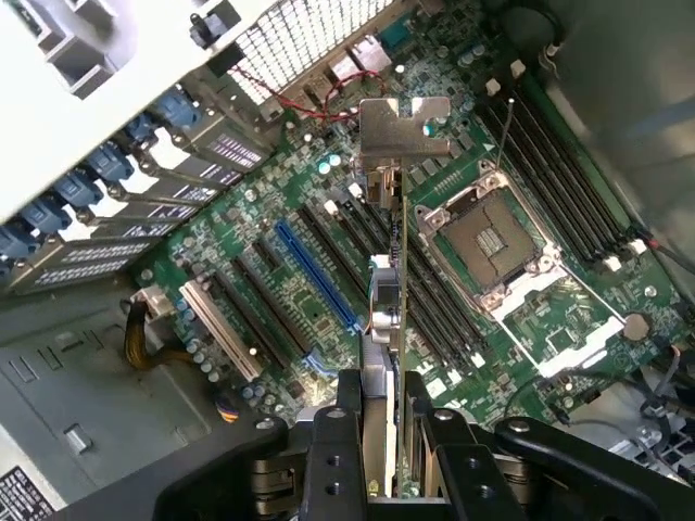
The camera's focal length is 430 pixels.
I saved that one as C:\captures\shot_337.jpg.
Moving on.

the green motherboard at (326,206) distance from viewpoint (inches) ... 11.5
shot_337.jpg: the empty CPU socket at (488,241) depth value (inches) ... 12.0
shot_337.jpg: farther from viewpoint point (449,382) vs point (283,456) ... point (449,382)
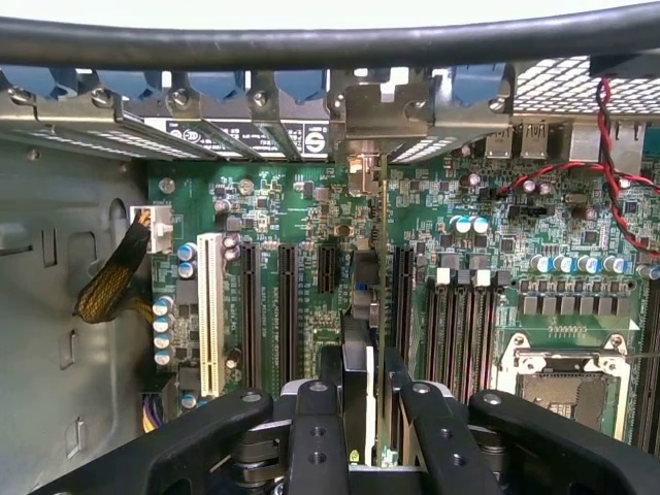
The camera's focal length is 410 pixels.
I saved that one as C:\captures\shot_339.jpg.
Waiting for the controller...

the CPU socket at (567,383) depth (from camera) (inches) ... 8.9
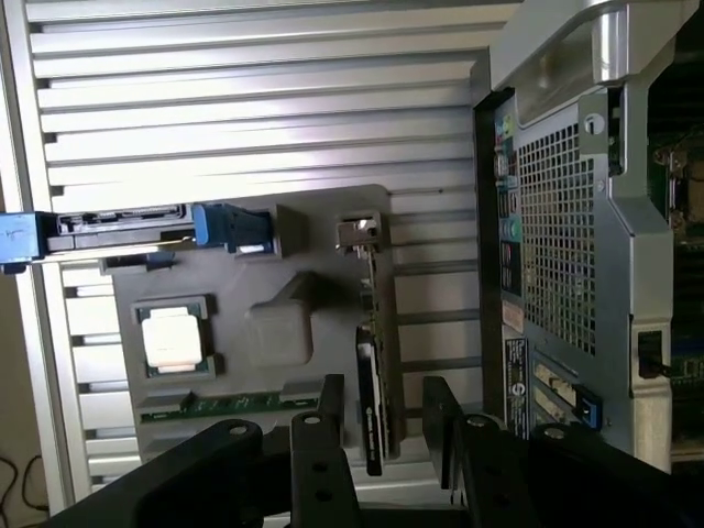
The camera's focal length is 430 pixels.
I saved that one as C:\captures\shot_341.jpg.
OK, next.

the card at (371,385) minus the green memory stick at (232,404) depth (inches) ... -2.4
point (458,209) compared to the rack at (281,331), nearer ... rack at (281,331)
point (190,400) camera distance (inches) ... 13.2
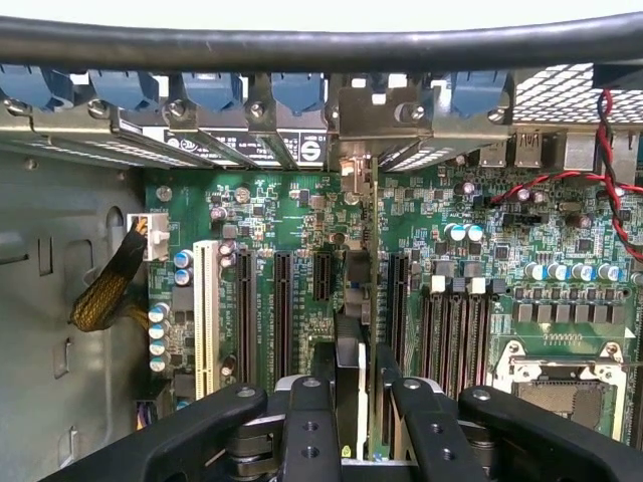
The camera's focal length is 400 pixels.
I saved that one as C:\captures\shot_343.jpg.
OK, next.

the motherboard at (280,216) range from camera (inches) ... 8.4
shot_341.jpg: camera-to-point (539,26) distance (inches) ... 8.0
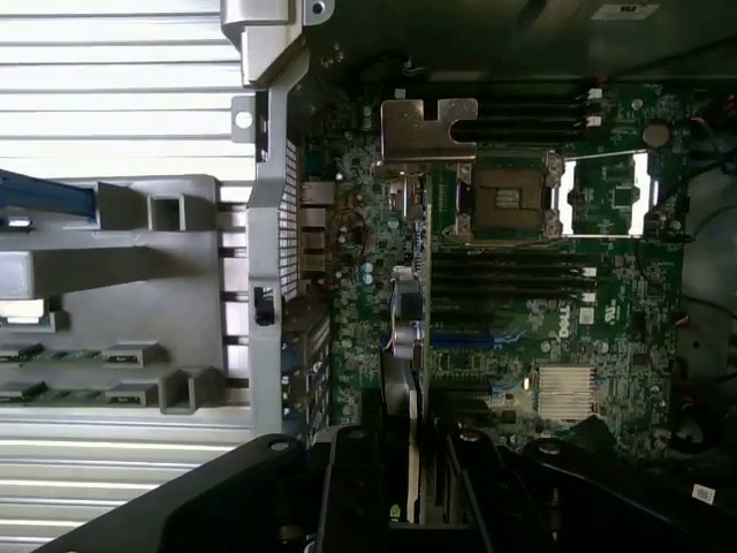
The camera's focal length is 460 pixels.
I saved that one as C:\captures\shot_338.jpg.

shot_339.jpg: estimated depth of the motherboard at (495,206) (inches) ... 8.5
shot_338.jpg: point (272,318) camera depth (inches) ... 9.0
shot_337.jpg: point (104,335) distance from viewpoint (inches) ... 10.6
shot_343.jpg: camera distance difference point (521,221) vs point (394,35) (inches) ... 5.6
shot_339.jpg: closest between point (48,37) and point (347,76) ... point (48,37)
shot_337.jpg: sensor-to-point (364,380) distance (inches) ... 5.5
